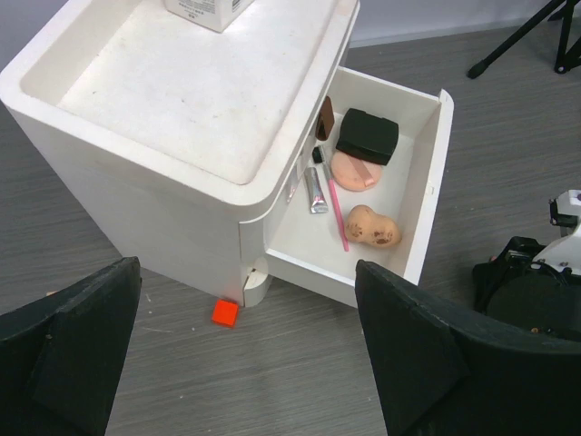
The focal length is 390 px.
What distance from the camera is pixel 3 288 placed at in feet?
1.455

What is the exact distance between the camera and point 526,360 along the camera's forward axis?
0.061 meters

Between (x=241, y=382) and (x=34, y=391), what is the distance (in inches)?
15.02

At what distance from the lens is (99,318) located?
105 millimetres

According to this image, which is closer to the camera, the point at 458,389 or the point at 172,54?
the point at 458,389

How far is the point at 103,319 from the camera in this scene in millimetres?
108

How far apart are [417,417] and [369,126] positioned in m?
0.400

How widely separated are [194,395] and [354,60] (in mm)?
560

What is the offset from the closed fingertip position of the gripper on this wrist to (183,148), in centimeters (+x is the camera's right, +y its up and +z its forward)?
(-5.9, 6.8, 12.5)

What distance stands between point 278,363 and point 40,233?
345 mm

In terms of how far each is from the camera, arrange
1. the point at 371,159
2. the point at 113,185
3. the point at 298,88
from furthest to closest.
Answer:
the point at 371,159 > the point at 298,88 > the point at 113,185

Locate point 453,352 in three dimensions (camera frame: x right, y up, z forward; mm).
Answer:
(32, -27, 81)

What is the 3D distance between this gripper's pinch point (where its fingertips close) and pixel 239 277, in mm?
223

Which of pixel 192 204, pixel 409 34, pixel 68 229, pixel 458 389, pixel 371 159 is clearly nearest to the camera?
pixel 458 389

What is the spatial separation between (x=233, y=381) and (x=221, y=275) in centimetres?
13.1

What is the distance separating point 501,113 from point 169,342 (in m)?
0.590

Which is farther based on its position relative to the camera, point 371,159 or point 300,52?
point 371,159

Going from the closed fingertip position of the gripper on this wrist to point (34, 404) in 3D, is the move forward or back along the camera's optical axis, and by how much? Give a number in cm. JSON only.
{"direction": "back", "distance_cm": 7.5}

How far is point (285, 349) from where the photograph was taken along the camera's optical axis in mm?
447

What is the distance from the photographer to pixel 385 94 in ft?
1.486

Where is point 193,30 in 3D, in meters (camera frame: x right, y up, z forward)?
(-0.083, 0.160, 0.327)

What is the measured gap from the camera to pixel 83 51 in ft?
0.953

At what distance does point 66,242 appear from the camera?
1.565ft

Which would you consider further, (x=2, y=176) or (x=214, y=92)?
(x=2, y=176)

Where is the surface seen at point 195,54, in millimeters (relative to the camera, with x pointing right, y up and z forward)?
(-78, 133, 315)

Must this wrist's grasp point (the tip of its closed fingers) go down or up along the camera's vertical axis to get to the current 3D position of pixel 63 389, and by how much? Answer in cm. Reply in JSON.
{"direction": "down", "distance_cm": 2.1}

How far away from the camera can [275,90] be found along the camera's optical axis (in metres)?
0.303
